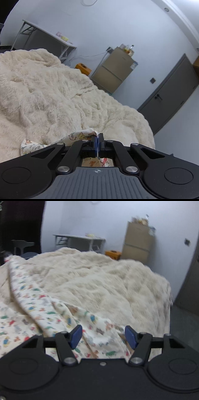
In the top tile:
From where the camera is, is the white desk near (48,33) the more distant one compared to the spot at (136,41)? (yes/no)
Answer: No
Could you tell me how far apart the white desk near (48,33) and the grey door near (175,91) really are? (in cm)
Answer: 243.1cm
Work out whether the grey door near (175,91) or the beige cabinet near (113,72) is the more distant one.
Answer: The grey door
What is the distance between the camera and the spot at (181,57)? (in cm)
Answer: 173.2cm
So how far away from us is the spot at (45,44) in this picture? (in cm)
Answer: 161.3cm
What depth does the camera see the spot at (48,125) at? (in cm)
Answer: 40.0cm
